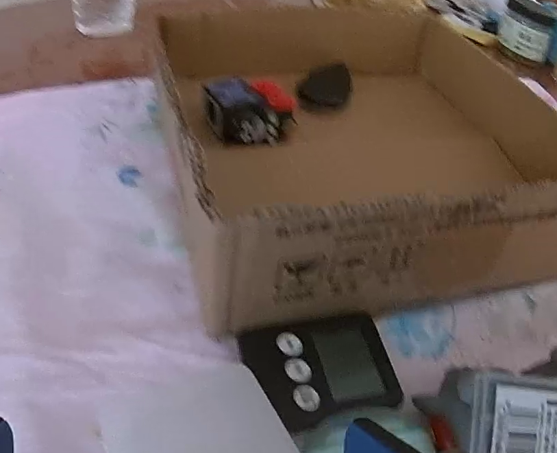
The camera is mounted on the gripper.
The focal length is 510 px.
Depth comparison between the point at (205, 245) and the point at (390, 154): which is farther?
the point at (390, 154)
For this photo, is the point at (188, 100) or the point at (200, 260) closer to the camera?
the point at (200, 260)
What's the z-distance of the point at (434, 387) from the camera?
0.232 m
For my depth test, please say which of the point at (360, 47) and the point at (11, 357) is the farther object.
the point at (360, 47)
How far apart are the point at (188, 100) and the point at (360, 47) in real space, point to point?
0.164 m
